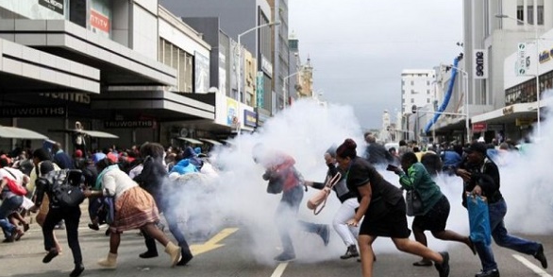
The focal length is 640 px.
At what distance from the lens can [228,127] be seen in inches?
1817

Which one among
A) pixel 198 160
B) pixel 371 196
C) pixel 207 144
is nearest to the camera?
pixel 371 196

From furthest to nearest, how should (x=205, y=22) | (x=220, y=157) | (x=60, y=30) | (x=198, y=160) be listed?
(x=205, y=22) → (x=60, y=30) → (x=198, y=160) → (x=220, y=157)

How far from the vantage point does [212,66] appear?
4946cm

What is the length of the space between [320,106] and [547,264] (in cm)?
393

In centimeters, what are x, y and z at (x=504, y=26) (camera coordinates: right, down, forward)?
(2267, -1108, 6356)

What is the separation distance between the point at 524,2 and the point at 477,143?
200 feet

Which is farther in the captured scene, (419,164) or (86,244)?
(86,244)

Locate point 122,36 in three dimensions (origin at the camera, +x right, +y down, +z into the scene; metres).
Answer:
(-7.65, -5.05, 31.64)

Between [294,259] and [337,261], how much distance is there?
58 cm

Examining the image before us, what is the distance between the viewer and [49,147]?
1572 cm

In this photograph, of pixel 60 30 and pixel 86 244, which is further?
pixel 60 30

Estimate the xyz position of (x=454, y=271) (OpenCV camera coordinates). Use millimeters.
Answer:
(2219, 1660, 7973)

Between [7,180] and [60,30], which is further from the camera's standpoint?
[60,30]

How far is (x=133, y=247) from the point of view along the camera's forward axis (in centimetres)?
1066

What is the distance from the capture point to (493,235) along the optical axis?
768cm

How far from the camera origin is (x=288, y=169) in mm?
8594

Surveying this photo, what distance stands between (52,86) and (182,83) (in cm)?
2010

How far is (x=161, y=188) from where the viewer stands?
30.8 feet

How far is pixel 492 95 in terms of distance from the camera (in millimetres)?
63091

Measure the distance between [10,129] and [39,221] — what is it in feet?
41.1

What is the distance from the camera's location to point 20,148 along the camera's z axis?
20004mm

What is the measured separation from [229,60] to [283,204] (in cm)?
4634
